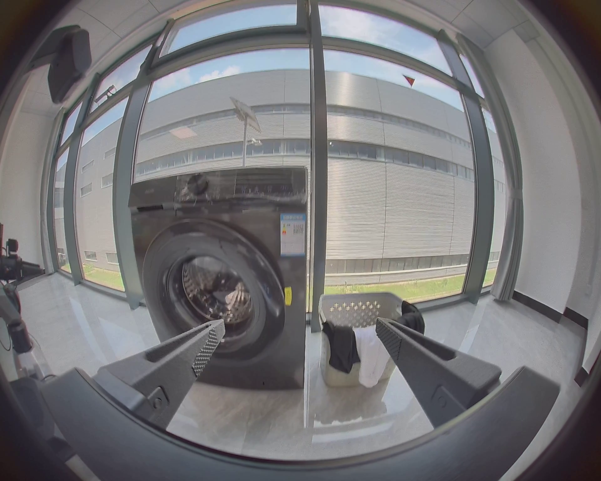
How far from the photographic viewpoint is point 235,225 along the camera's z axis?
0.43 metres

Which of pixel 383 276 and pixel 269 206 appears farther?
pixel 383 276

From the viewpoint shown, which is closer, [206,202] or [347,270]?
[206,202]

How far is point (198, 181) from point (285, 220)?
0.881 feet

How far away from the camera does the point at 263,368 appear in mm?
514

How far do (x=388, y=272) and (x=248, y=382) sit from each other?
106.8 cm

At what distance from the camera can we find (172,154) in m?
0.93

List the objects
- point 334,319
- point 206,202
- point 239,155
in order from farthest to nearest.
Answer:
point 239,155, point 334,319, point 206,202

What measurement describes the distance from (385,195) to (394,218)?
0.17m

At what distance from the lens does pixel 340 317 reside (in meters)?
0.77

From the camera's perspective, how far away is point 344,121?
0.88 metres

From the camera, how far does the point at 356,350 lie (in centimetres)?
48.0

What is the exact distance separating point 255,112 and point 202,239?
3.181ft

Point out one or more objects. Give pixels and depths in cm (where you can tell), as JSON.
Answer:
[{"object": "machine", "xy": [218, 275]}, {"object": "basket", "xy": [359, 313], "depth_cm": 76.5}]

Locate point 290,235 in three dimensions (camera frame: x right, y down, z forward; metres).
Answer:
(-0.026, -0.012, 0.443)

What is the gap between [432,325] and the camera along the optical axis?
891 mm

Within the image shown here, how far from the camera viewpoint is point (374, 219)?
0.99m

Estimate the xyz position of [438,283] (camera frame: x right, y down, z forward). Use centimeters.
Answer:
(117.7, 36.7, 111.0)
